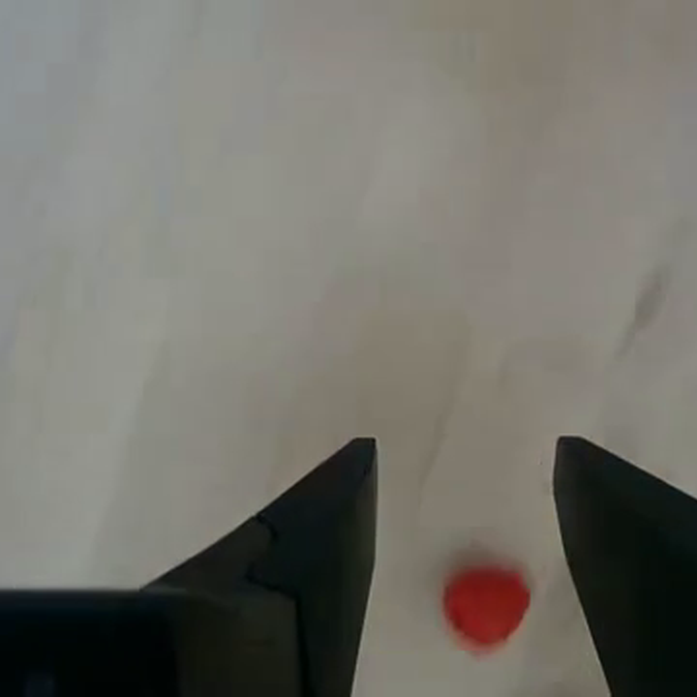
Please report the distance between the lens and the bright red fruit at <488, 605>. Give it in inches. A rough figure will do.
8 inches
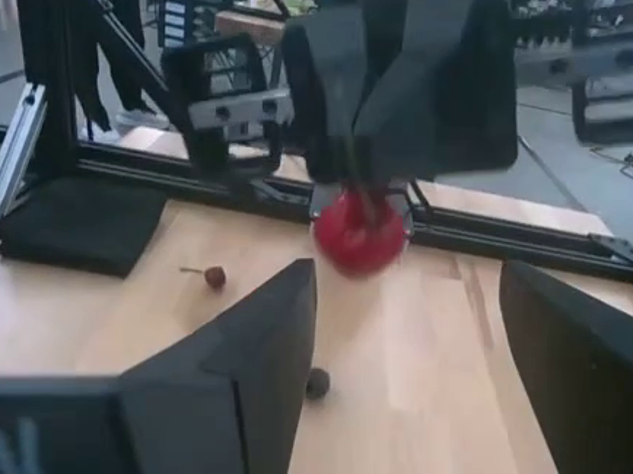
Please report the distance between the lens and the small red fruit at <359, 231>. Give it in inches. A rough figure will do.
5 inches
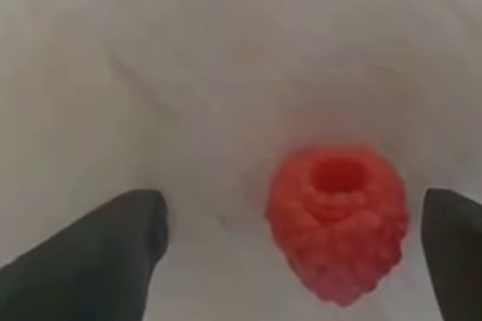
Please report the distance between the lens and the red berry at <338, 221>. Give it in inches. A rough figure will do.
3 inches
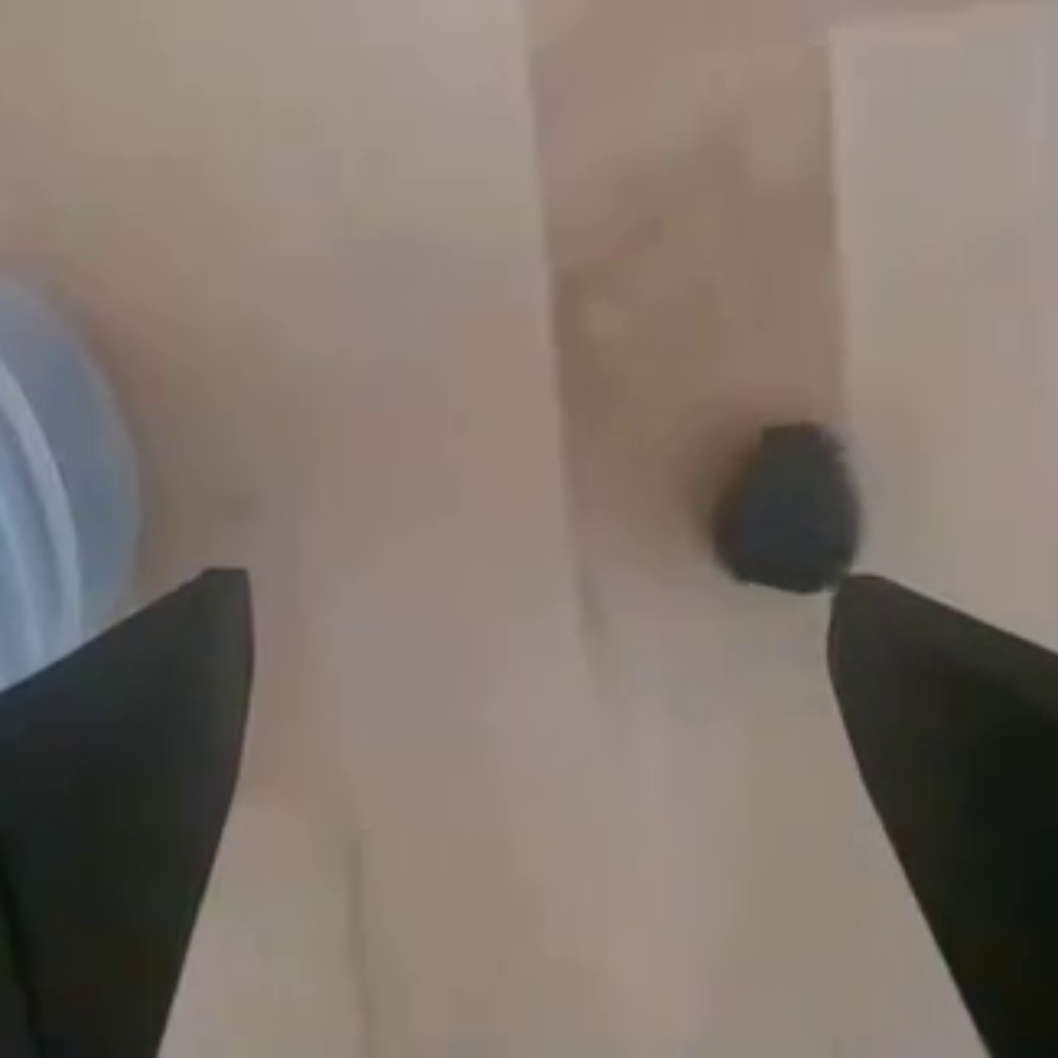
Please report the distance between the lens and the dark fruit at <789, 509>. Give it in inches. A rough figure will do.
7 inches
